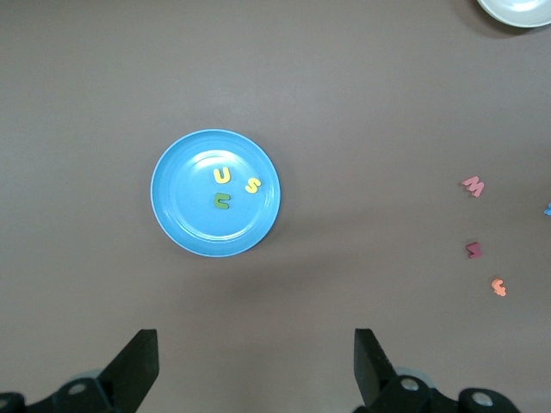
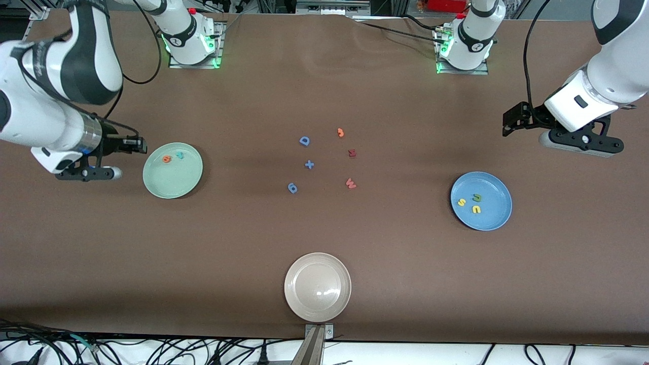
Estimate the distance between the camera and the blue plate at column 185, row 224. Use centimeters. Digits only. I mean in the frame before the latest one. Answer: 53.1
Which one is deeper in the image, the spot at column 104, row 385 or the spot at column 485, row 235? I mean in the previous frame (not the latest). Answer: spot at column 485, row 235
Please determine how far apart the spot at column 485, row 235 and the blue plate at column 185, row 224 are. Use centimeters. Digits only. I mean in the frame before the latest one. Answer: 50.6
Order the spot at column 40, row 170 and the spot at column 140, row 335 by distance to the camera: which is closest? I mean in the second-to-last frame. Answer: spot at column 140, row 335
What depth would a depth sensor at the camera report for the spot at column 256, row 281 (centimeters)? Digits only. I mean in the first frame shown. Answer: 56.1
